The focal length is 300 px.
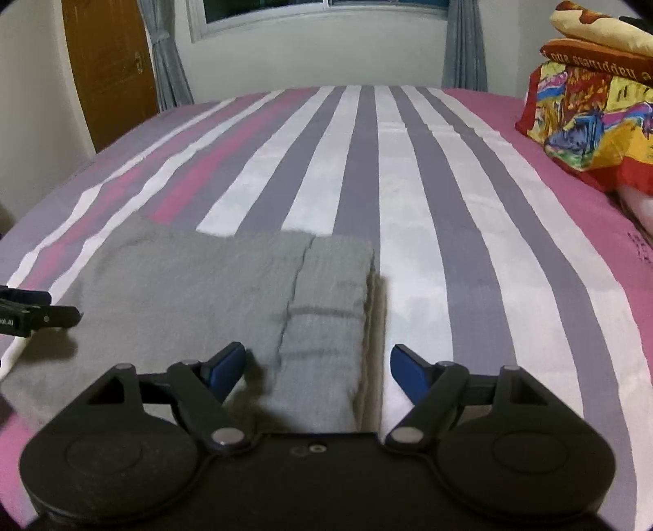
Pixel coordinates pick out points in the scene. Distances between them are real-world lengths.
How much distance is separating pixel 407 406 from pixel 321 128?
53.2 cm

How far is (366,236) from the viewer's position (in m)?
0.277

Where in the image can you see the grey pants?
[229,302]

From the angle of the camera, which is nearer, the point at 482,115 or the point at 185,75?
the point at 482,115

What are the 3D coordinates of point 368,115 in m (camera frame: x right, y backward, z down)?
(0.102, -0.595, -0.351)

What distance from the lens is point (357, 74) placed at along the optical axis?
1513mm

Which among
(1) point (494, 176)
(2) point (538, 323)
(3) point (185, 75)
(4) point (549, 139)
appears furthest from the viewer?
(3) point (185, 75)

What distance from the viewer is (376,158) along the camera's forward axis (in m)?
0.408

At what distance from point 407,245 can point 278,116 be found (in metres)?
0.576

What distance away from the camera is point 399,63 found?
1.436 metres

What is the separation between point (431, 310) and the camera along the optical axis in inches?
8.23

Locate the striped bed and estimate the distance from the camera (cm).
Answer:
(408,163), 38.9 cm

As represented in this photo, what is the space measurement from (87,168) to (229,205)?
0.697 meters

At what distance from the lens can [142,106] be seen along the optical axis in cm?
165.1

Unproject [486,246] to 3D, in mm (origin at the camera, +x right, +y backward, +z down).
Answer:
(154, -253, -27)

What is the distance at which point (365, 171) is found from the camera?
378 millimetres

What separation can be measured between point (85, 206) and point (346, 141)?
498 mm

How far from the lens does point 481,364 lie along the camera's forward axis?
171mm

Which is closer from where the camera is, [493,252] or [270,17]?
[493,252]
